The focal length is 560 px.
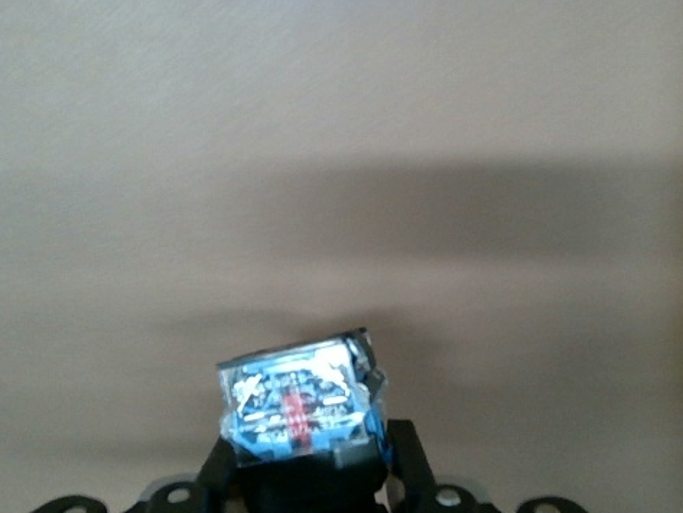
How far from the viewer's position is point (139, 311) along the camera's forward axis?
0.18 metres

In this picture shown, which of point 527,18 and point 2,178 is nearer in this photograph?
point 527,18

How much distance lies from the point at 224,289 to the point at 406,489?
8.8cm

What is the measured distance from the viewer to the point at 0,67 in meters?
0.17

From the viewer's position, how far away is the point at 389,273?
0.574ft

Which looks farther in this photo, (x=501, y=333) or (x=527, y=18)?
(x=501, y=333)

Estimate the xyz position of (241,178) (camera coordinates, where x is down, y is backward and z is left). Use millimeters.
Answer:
(-24, -170, 30)

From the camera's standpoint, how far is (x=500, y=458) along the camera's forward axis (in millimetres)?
190

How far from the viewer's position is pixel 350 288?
177 mm

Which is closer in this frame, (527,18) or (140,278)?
(527,18)

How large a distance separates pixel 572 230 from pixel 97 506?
144 millimetres

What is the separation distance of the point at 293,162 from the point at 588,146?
88mm

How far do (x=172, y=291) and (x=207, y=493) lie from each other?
0.249 ft

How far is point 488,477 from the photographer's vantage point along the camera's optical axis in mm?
192

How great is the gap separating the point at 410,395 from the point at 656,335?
8.1 centimetres

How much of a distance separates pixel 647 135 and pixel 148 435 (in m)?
0.19

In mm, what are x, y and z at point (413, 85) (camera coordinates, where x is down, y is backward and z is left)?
(-49, -160, -21)

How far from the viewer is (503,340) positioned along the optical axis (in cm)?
17.9

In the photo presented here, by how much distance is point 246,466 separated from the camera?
0.13 meters

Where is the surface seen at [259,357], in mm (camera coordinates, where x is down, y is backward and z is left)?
(24, -136, 20)

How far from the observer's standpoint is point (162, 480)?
196mm
